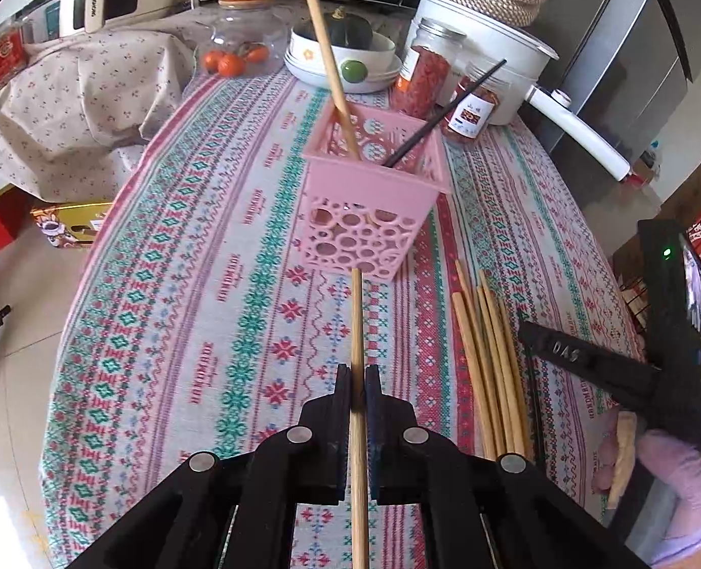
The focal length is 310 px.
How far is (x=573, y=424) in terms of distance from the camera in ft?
0.63

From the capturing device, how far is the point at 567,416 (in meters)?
0.20

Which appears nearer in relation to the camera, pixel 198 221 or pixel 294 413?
pixel 294 413

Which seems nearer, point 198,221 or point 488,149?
point 198,221

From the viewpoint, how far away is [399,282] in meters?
0.23

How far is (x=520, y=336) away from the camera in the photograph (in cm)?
22.3

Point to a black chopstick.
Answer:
(454,103)

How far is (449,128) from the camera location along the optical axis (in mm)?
349

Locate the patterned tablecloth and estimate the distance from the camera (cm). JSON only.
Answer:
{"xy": [198, 282], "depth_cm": 20.2}

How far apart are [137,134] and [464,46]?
57.9 centimetres

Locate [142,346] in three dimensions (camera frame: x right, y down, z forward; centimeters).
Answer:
(-13.7, 3.9, 17.0)

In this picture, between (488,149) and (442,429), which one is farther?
(488,149)

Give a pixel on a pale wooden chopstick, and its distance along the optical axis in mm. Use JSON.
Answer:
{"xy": [327, 59], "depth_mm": 155}

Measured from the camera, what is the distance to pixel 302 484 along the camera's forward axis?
6.0 cm

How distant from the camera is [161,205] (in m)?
0.23

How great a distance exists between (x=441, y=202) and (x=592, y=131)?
330 millimetres

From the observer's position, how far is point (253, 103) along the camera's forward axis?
0.33m

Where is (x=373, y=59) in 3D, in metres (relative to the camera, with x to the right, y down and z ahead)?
(0.027, -0.290, 0.325)

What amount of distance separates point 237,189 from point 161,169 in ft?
0.29

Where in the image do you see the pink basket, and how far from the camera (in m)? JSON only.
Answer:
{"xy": [370, 206], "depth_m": 0.168}

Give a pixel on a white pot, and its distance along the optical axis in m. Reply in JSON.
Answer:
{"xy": [492, 54], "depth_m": 0.301}

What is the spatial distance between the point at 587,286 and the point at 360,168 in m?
0.31
